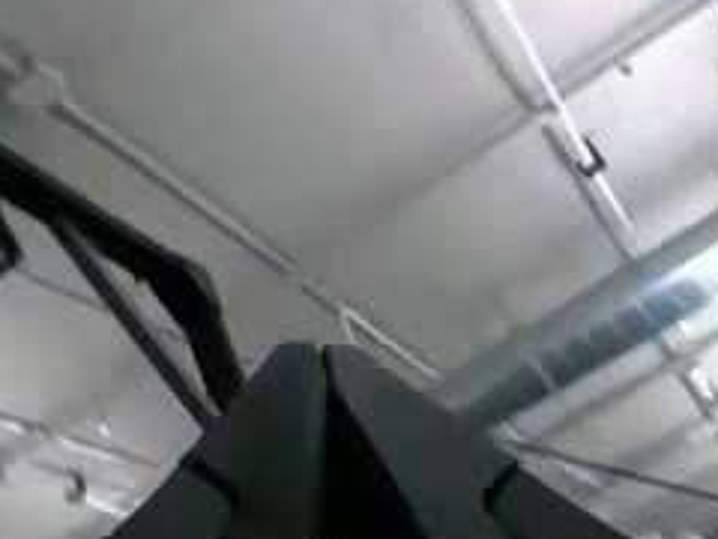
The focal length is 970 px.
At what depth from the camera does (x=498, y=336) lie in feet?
10.632

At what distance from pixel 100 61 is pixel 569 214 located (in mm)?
1482

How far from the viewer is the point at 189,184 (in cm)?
235.8

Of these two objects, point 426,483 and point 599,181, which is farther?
point 599,181

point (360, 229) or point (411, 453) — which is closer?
point (411, 453)

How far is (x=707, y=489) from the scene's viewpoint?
14.042ft

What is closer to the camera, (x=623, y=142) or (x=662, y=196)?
(x=623, y=142)

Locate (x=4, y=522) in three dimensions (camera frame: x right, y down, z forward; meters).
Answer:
(-1.290, 0.921, 3.442)

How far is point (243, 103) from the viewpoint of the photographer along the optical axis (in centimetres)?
223.8

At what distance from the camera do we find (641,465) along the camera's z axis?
13.178ft

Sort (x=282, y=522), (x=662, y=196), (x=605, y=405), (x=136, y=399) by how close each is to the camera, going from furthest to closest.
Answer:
(x=605, y=405) > (x=136, y=399) > (x=662, y=196) > (x=282, y=522)

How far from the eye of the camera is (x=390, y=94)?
2.361 metres

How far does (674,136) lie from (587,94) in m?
0.364

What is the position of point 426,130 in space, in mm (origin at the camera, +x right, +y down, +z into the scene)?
(163, -354, 2490)

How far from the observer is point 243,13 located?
205.8 cm

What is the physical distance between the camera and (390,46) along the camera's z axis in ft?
7.390

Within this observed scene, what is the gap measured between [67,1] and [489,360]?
76.58 inches

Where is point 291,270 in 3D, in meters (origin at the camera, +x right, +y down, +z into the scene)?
(-0.192, 0.003, 2.687)

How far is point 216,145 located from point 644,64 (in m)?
1.113

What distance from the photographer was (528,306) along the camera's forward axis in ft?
10.425

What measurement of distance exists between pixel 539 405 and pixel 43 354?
1.703m

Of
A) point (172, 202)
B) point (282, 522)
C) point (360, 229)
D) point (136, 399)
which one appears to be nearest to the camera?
point (282, 522)

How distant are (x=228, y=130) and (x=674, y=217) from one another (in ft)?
4.852
